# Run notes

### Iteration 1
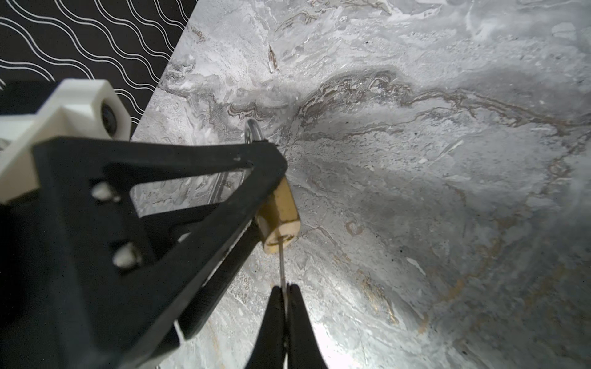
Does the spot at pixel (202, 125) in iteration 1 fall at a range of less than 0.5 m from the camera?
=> yes

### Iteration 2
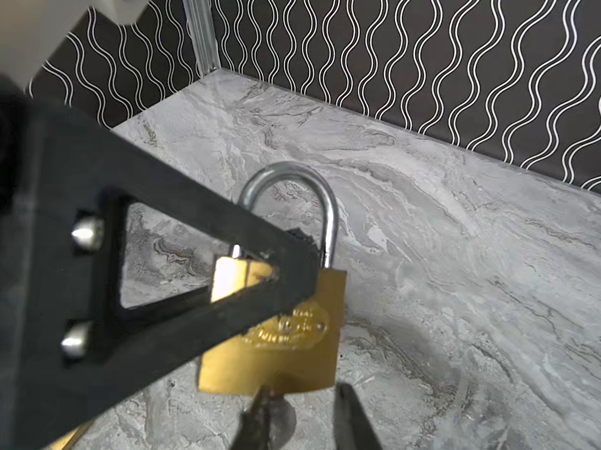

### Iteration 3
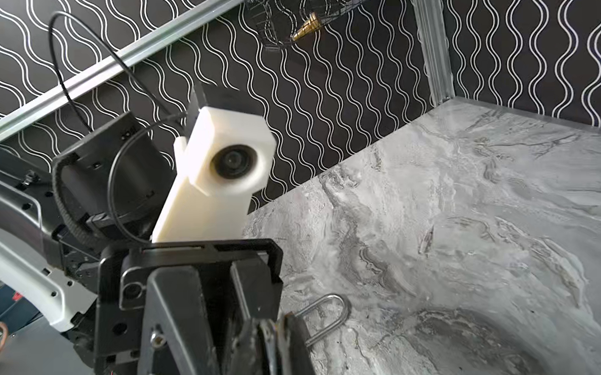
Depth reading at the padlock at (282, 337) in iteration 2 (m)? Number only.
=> 0.108
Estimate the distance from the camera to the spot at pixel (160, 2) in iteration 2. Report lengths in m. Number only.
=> 0.602
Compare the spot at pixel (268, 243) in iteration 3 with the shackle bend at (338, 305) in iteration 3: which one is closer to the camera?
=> spot at pixel (268, 243) in iteration 3
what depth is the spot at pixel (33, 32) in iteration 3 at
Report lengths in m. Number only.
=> 0.438
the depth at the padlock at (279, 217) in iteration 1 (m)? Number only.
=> 0.090
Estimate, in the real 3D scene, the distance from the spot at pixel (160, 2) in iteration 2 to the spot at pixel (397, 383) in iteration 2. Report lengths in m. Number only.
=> 0.699
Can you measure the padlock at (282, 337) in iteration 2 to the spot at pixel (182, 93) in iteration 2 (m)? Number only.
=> 0.619
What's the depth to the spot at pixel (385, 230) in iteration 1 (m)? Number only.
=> 0.172
